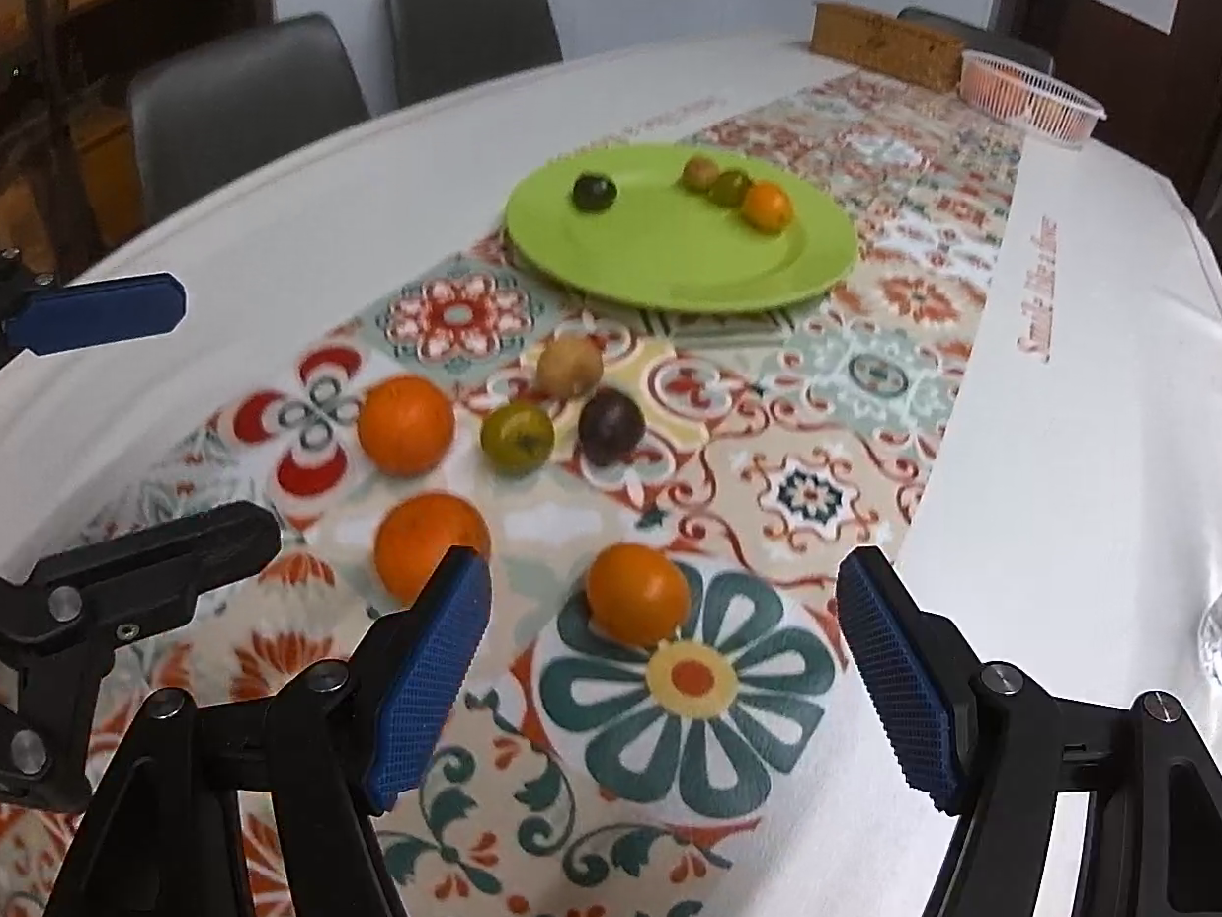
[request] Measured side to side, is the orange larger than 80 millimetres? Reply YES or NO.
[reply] NO
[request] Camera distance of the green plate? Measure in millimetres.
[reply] Depth: 351 millimetres.
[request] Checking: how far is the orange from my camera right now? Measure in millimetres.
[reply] Looks like 176 millimetres.
